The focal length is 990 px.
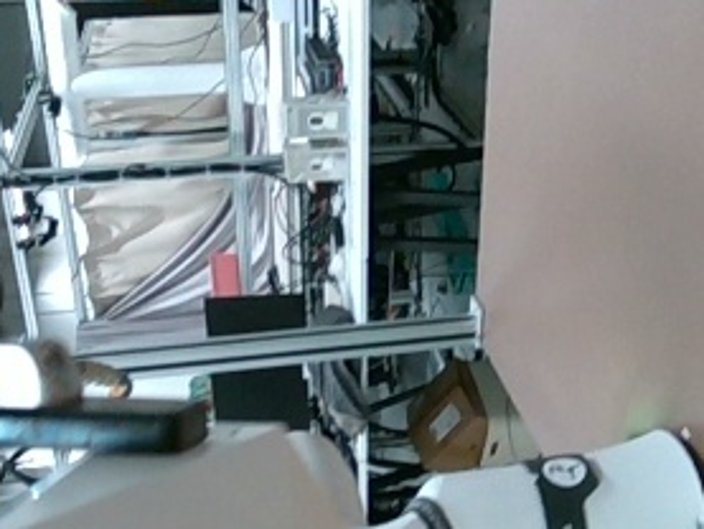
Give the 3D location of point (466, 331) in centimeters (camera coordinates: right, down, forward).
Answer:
(19.0, 11.2, 161.8)

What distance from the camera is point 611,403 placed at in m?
1.048

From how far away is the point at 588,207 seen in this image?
1078 mm

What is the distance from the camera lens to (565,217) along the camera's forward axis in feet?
3.776

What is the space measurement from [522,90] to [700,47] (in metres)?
0.456

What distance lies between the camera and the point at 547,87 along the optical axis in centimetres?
118.2

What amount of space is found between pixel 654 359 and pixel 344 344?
901 millimetres

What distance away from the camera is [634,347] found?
97.9 centimetres

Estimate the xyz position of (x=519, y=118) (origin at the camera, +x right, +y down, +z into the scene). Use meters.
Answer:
(0.220, -0.190, 1.286)

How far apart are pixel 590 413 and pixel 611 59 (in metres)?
0.394

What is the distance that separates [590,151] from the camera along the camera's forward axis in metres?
1.060

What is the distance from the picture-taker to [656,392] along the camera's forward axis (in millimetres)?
933

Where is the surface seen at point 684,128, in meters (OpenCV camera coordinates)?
(0.290, -0.118, 0.850)

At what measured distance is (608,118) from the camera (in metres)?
1.009

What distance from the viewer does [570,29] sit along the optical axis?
1.097 meters
